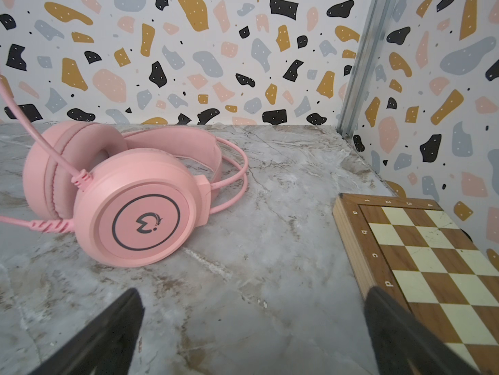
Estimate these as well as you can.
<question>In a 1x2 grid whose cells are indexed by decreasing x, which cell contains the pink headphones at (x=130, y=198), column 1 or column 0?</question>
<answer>Column 1.</answer>
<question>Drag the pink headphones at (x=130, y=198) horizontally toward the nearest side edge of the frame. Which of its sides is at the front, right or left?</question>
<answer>Left.</answer>
